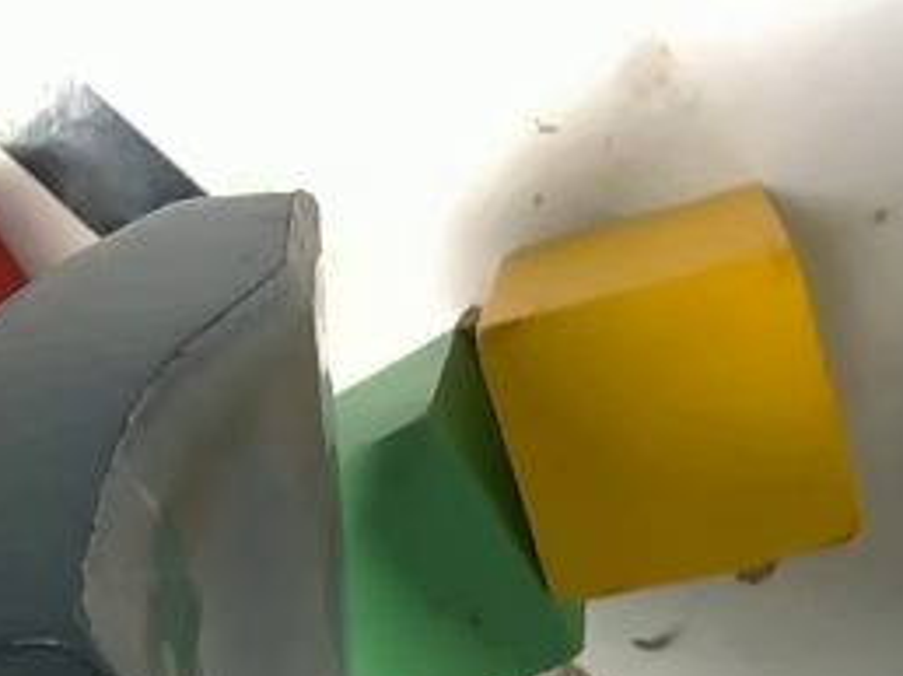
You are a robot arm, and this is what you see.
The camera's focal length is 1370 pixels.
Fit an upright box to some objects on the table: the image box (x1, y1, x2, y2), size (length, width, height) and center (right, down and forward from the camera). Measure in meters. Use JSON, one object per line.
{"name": "yellow cube", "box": [480, 186, 861, 599], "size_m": [0.042, 0.040, 0.040], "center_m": [0.029, 0.005, 0.195]}

